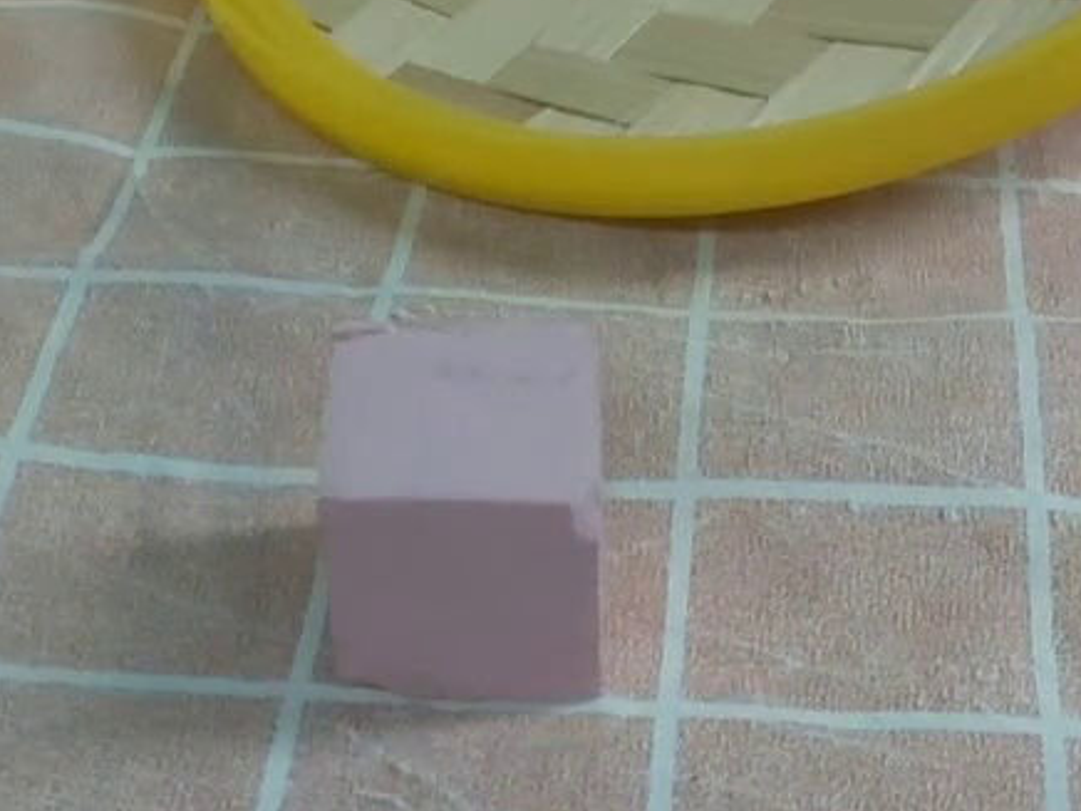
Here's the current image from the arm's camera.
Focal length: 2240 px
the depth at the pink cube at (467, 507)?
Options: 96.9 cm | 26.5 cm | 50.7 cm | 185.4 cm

26.5 cm

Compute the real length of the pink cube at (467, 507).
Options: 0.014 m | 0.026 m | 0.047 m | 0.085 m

0.047 m

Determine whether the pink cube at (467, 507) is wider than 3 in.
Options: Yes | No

No

